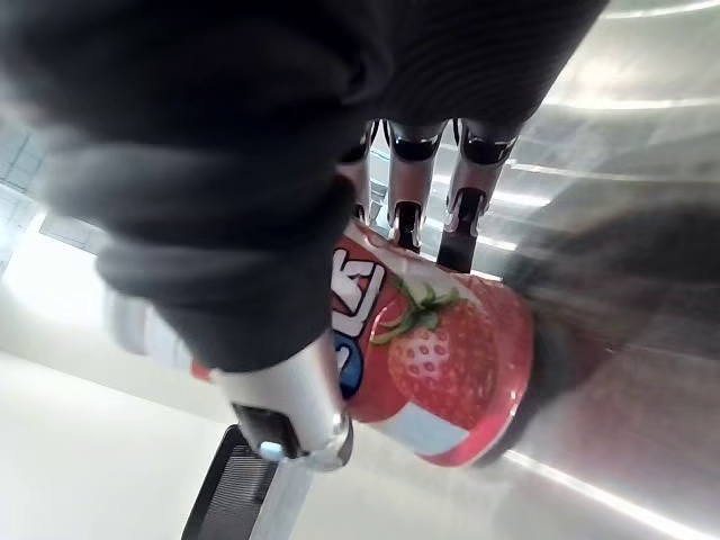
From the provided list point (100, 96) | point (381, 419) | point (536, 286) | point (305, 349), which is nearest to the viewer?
point (100, 96)

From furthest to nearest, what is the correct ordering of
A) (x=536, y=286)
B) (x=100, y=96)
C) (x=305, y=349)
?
1. (x=536, y=286)
2. (x=305, y=349)
3. (x=100, y=96)

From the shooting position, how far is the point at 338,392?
0.297ft

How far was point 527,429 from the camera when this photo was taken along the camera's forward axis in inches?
6.91

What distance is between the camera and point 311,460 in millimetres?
87

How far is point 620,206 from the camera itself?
157 millimetres

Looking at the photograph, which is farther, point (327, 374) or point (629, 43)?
point (629, 43)

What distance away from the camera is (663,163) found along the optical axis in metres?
0.14

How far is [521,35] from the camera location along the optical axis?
66 millimetres

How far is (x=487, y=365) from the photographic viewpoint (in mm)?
133

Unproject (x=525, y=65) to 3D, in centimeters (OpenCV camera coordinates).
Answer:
(3.7, -4.6, 7.3)

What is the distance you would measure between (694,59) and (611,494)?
0.18 meters

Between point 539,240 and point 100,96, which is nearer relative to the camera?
point 100,96

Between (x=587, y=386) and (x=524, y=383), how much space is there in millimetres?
42

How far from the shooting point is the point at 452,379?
0.419 ft

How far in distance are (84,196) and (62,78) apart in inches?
0.68

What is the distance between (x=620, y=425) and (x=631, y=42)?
0.18m

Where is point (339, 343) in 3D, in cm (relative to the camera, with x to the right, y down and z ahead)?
(-0.4, 2.2, 12.2)

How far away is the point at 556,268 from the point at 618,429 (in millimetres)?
78

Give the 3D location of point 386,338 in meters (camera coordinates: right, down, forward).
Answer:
(0.013, 0.020, 0.125)

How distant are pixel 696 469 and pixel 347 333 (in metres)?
0.13

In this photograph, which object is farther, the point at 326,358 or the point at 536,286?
the point at 536,286

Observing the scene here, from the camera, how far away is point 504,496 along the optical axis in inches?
7.06
